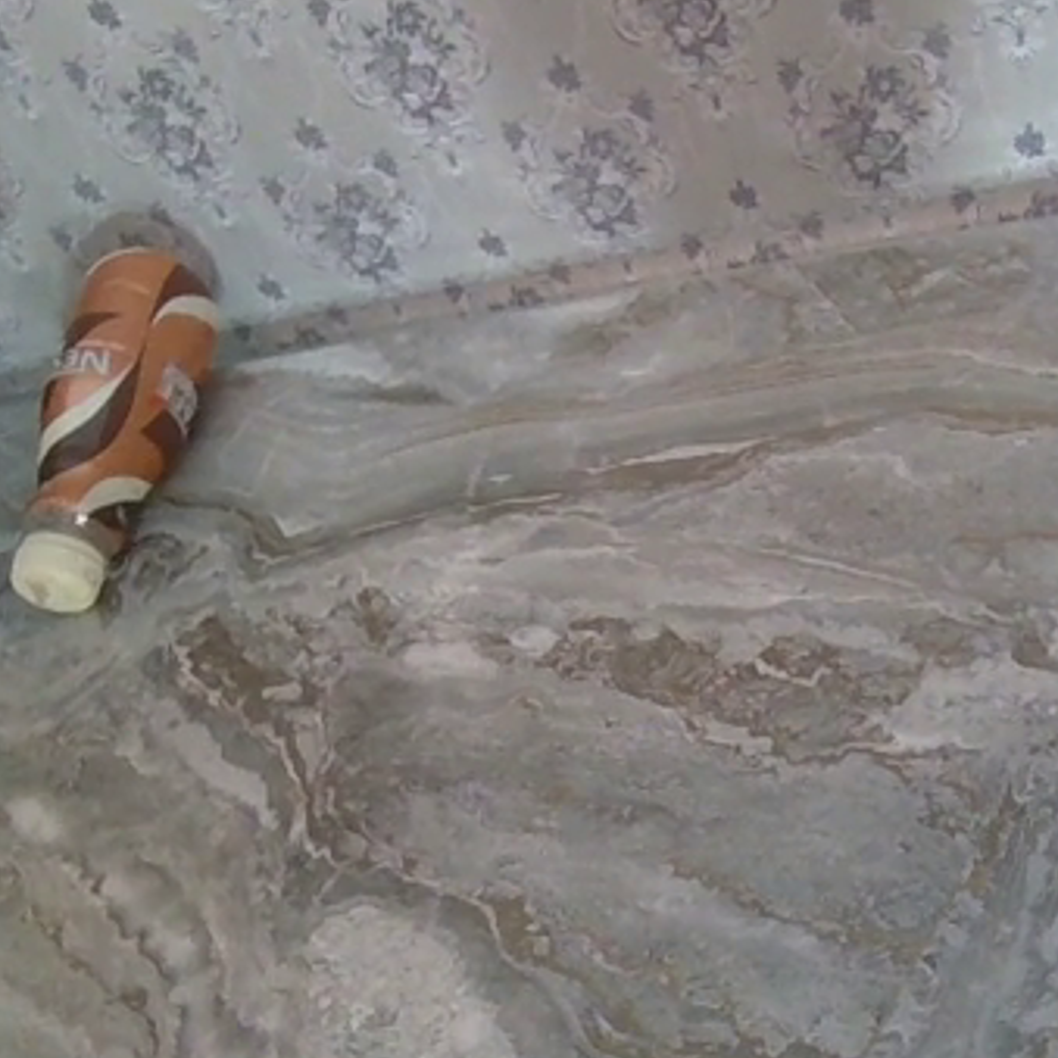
Question: After spinning the image a half circle, would the white cap at pixel x=54, y=572 lie right or left of centre?
Answer: right

Question: A slot cut to match the width of the white cap at pixel x=54, y=572 is used for the brown bottle at pixel x=138, y=354. Is the slot too wide or too narrow for it?
Answer: too narrow

Question: Is it true that the brown bottle at pixel x=138, y=354 is anywhere but the left half of the image?
Answer: no

